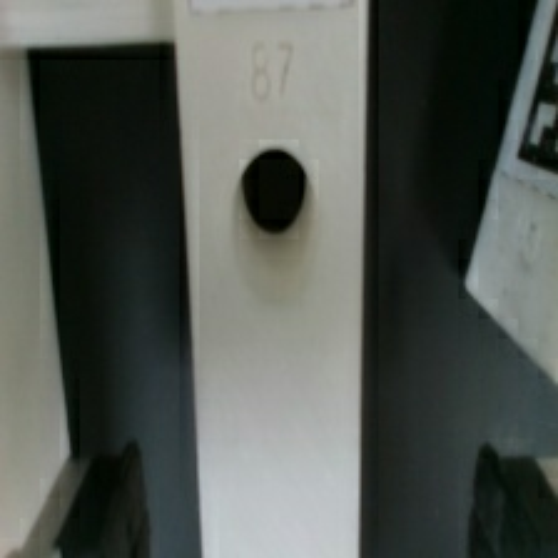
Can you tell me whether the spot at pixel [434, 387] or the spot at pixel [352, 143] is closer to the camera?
For the spot at pixel [434, 387] versus the spot at pixel [352, 143], closer to the camera is the spot at pixel [352, 143].

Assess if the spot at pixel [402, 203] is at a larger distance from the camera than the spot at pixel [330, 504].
yes

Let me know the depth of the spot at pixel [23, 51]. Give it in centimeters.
The camera is separated from the spot at pixel [23, 51] by 8.8 centimeters.

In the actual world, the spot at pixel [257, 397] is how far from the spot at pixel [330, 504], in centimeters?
Measured point to point, the spot at pixel [257, 397] and the spot at pixel [330, 504] are 1.9 centimeters apart.

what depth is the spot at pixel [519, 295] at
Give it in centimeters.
The spot at pixel [519, 295] sits 8.2 centimeters from the camera.

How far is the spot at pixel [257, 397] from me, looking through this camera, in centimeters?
From the lens, the spot at pixel [257, 397] is about 7.1 centimeters away.

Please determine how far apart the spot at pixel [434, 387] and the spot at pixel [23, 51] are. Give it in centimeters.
Straight-line distance, the spot at pixel [434, 387] to the spot at pixel [23, 51]: 11.0 centimeters.

